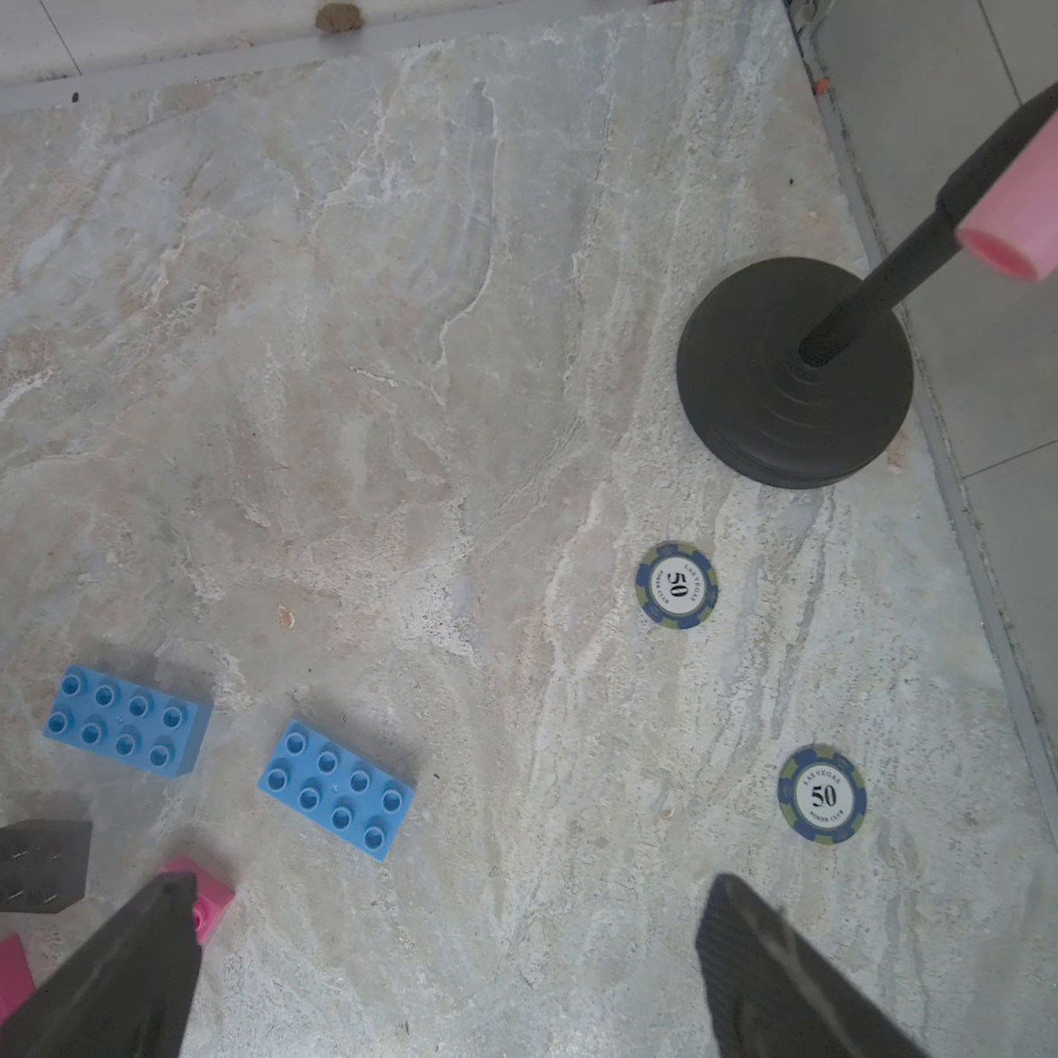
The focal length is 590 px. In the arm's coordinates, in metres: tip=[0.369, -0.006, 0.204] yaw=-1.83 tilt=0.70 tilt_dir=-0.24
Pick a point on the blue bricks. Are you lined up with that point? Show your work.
Blue bricks: at (338, 789)
Going straight down, the gripper lands at: (449, 778)
Error right in the image ≈ -0.049 m
Error up in the image ≈ -0.003 m
Image right, in the arm's axes = (cos(yaw), sin(yaw)) = (cos(-1.83), sin(-1.83)) = (-0.256, -0.967)
Image up, in the arm's axes = (-sin(yaw), cos(yaw)) = (0.967, -0.256)
Move = error right * image right + error up * image up = -0.049 * (-0.256, -0.967) + (-0.003) * (0.967, -0.256) = (0.010, 0.048) m
Target = tip + move = (0.369, -0.006) + (0.010, 0.048) = (0.379, 0.042) m
Length of the move = sqrt(0.010^2 + 0.048^2) = 0.049 m
Lined up (within 0.02 m)? 0.049 >= 0.02, so no
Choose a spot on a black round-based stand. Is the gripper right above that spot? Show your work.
Black round-based stand: at (794, 368)
Going straight down, the gripper lands at: (449, 778)
Error right in the image ≈ 0.169 m
Error up in the image ≈ 0.185 m
Image right, in the arm's axes = (cos(yaw), sin(yaw)) = (cos(-1.83), sin(-1.83)) = (-0.256, -0.967)
Image up, in the arm's axes = (-sin(yaw), cos(yaw)) = (0.967, -0.256)
Move = error right * image right + error up * image up = 0.169 * (-0.256, -0.967) + 0.185 * (0.967, -0.256) = (0.136, -0.211) m
Target = tip + move = (0.369, -0.006) + (0.136, -0.211) = (0.505, -0.217) m
Length of the move = sqrt(0.136^2 + (-0.211)^2) = 0.251 m
Lined up (within 0.02 m)? 0.251 >= 0.02, so no
